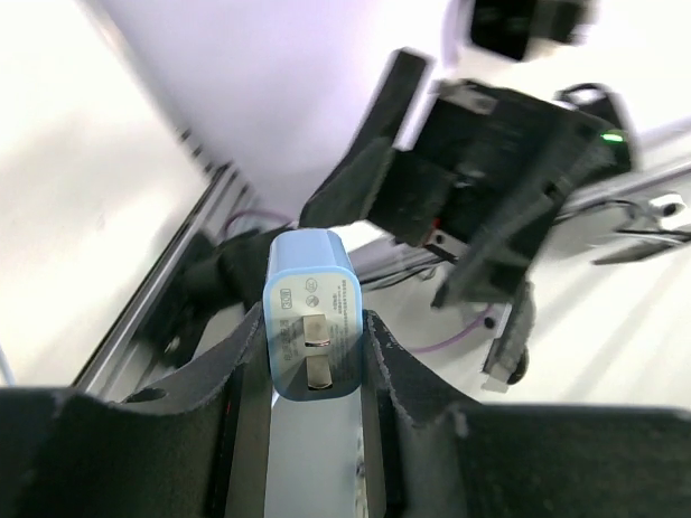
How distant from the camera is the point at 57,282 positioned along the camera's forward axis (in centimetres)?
37.3

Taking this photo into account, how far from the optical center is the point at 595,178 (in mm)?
287

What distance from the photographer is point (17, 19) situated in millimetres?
432

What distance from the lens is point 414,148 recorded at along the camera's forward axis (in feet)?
0.86

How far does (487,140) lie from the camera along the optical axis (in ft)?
0.79

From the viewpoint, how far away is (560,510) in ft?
0.10

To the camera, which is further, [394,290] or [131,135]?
[394,290]

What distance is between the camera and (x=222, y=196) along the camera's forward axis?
2.214ft

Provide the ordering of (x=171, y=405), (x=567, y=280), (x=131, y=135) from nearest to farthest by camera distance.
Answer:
1. (x=171, y=405)
2. (x=131, y=135)
3. (x=567, y=280)

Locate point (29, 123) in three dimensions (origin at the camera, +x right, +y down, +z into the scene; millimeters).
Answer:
(-295, -127, 403)

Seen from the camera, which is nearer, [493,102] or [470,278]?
[470,278]

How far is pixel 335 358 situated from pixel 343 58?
24.26 inches

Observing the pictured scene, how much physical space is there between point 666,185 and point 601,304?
1.175ft

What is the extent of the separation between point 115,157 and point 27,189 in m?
0.13

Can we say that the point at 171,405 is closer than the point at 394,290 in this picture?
Yes

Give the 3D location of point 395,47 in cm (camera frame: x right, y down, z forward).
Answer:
(7.1, -29.8, 61.9)

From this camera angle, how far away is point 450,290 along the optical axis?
0.18 meters

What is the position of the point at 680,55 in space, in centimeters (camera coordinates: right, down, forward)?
(49.5, -30.1, 65.2)

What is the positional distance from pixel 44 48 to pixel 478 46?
450 millimetres

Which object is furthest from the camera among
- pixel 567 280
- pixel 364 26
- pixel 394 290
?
pixel 567 280

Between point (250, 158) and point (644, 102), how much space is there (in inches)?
25.05

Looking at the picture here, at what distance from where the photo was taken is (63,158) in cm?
42.3
